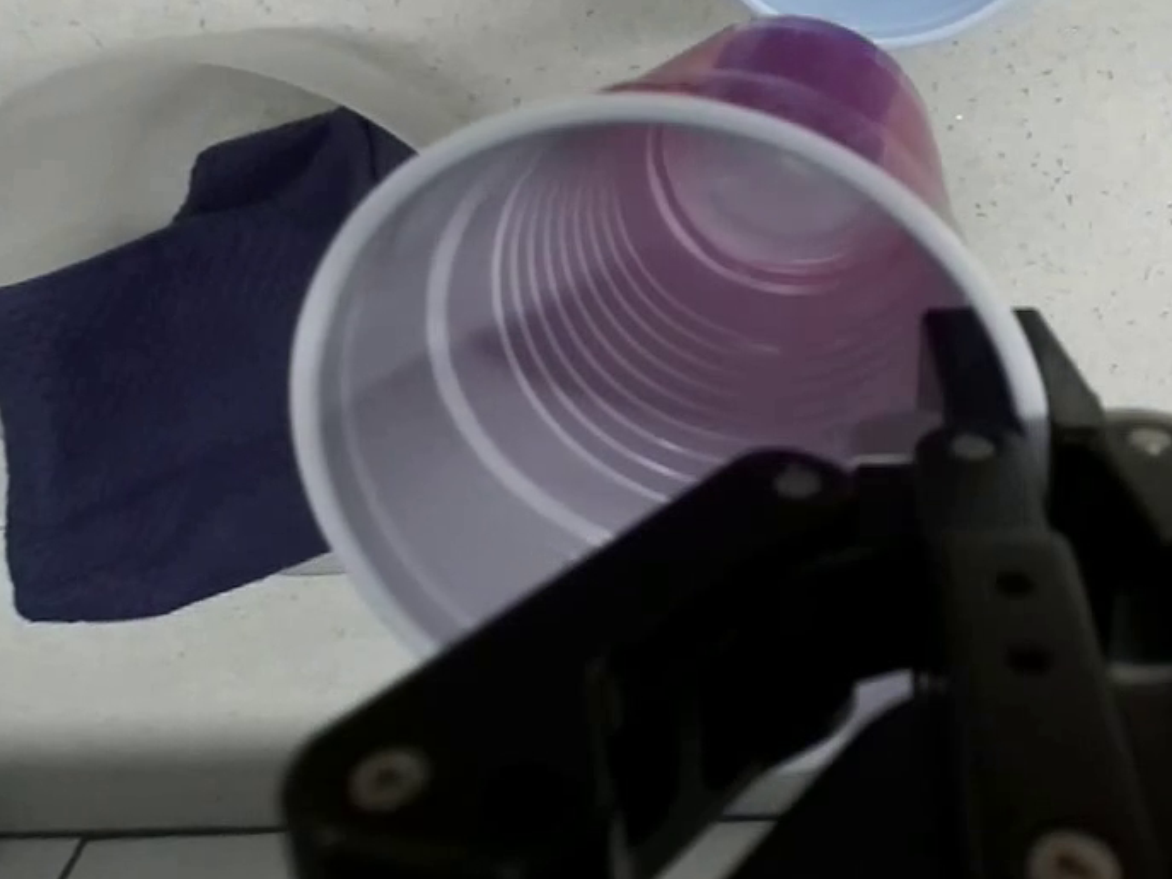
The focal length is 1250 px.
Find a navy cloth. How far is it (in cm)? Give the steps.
Pixel: (132, 343)
Endpoints: (187, 199), (241, 584)
Span in pixels = √((241 − 187)² + (584 − 199)²) = 389 px
True span ≈ 13.6 cm
Distance = focal length × true span / span in pixels = 1250 × 13.6 / 389 = 43.7 cm
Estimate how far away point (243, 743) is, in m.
0.620
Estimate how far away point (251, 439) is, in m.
0.404
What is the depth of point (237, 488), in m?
0.409
